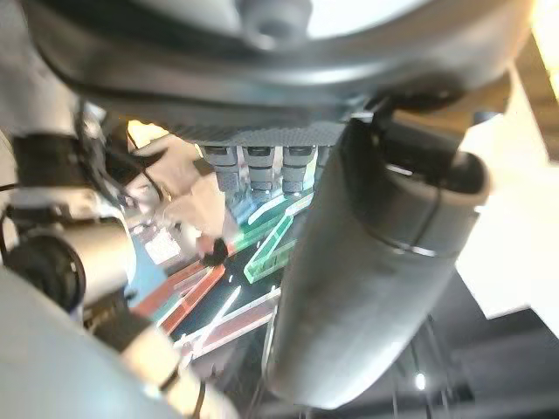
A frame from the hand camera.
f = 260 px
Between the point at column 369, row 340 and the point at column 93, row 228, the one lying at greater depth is the point at column 93, row 228.
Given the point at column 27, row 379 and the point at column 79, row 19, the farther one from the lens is the point at column 27, row 379.
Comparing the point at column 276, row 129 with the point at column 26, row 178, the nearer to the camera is the point at column 276, row 129.
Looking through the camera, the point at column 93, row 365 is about 23.4 cm away.
